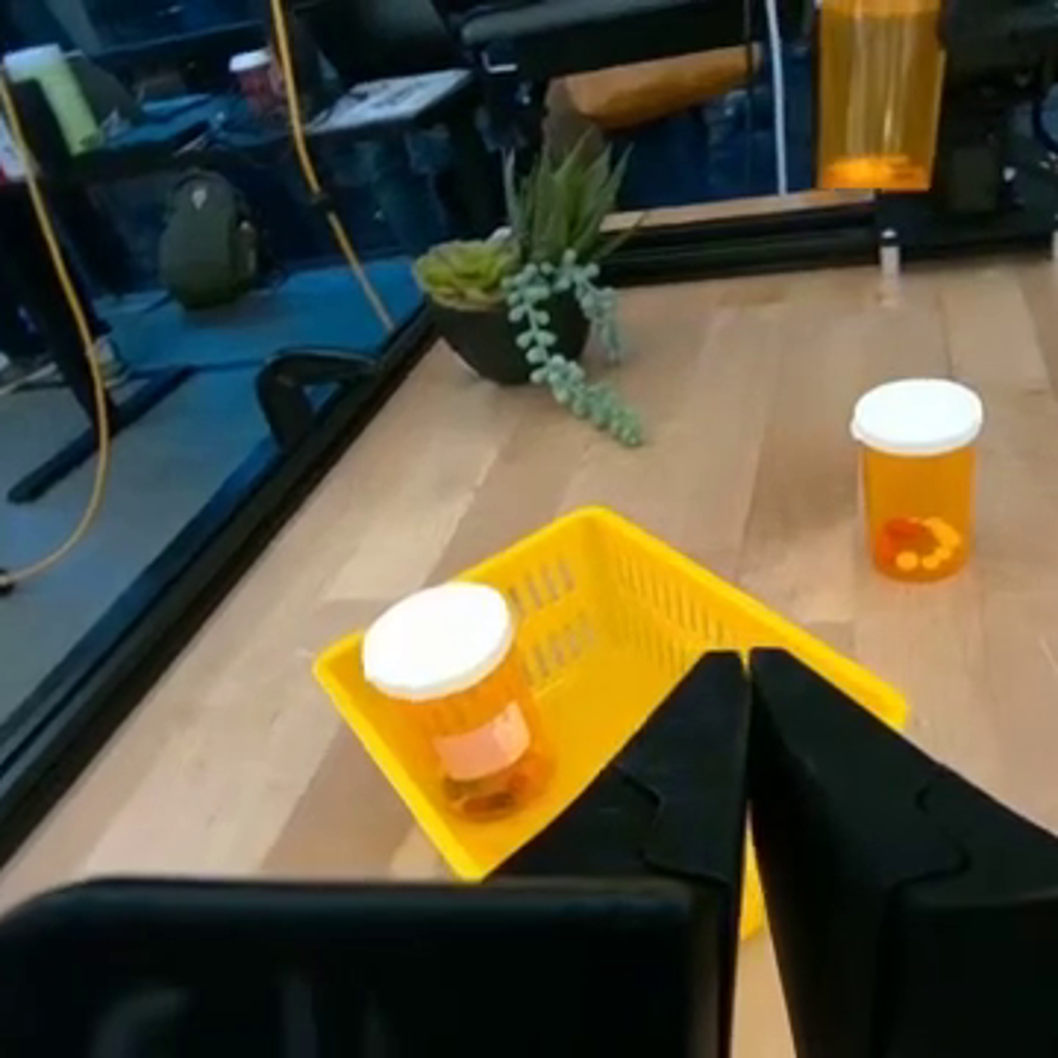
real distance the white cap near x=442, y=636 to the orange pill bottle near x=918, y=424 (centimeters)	18.2
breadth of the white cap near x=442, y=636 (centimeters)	4.5
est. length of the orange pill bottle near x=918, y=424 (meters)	0.076
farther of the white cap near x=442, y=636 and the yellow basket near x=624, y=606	yellow basket
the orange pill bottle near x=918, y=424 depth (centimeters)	34.1
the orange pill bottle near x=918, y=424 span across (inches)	1.6
